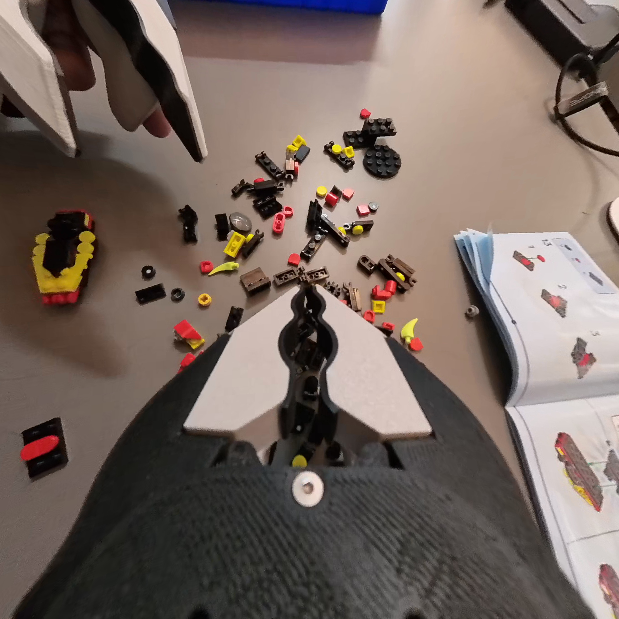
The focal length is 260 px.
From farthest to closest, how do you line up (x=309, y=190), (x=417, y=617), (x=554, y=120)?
(x=554, y=120) → (x=309, y=190) → (x=417, y=617)

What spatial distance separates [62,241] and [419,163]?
0.269 m

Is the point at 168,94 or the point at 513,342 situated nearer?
the point at 168,94

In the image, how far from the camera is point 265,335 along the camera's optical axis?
0.094 m

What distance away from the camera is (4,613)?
4.67 inches

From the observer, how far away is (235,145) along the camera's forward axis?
0.213 metres

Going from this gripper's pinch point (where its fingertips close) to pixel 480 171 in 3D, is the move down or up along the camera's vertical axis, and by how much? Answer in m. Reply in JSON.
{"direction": "up", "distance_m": 0.108}

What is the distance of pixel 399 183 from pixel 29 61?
214 millimetres

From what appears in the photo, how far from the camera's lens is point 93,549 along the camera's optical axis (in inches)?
1.78

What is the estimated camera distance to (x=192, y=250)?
0.597 feet

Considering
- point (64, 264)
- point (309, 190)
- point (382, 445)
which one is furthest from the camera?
point (309, 190)

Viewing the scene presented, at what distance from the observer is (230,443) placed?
0.063 meters

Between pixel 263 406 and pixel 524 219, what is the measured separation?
264 millimetres

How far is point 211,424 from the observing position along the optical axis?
0.065 meters

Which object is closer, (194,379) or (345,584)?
(345,584)

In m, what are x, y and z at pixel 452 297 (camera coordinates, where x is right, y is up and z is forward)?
(0.104, 0.009, 0.190)

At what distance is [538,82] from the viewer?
27.5 cm

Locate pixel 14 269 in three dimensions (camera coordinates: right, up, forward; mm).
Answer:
(-189, 26, 166)

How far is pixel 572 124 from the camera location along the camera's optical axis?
0.259m

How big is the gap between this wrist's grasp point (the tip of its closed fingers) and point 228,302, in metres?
0.059

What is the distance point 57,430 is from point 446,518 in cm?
18.8

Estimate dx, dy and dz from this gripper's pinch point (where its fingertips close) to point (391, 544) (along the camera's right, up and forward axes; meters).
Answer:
(0.014, -0.053, -0.110)

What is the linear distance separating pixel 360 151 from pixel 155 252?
0.185 metres

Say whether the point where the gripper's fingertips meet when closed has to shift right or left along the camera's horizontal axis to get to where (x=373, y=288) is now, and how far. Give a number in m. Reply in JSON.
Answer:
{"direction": "right", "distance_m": 0.044}

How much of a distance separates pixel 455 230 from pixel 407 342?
106 millimetres

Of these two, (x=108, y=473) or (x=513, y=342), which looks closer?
(x=108, y=473)

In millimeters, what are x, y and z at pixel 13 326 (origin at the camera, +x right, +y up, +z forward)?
(-177, -10, 156)
